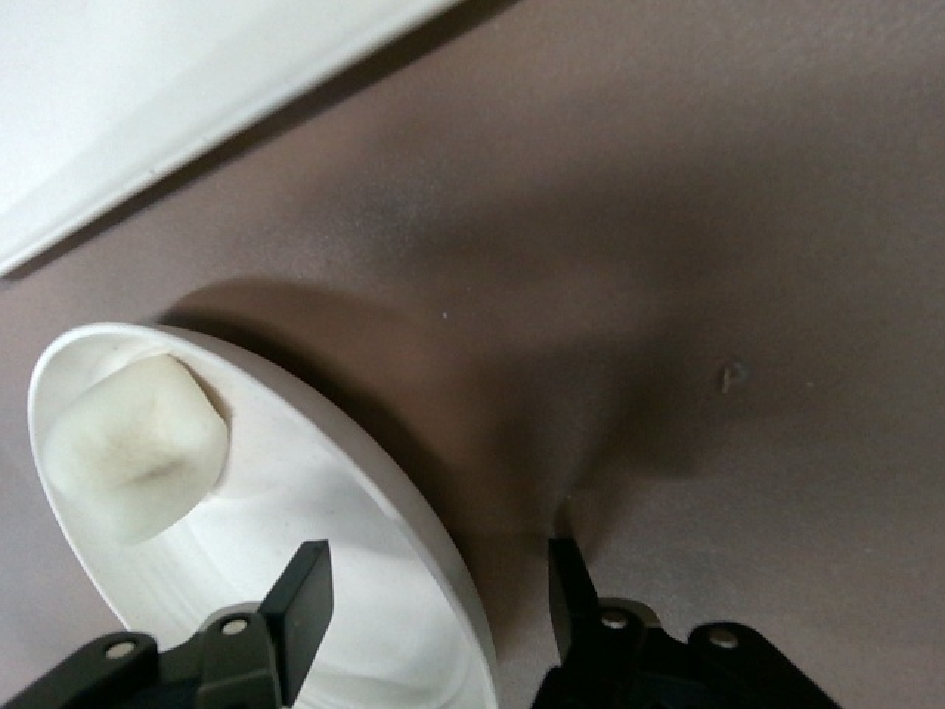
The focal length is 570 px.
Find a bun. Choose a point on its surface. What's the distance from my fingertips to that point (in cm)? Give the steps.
Where the fingertips would meet: at (438, 565), depth ≈ 16.4 cm
Bun: at (133, 449), depth ≈ 18.4 cm
Ahead = object depth − fingertip depth = 18.4 − 16.4 = 2.0 cm
Right of the fingertips ≈ -10.0 cm
Down from the fingertips ≈ -3.0 cm
Total distance = √(ahead² + right² + down²) = √(2.0² + (-10.0)² + (-3.0)²) = 10.6 cm
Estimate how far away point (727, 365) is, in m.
0.113
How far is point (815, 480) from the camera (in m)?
0.115
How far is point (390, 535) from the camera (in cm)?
17.7
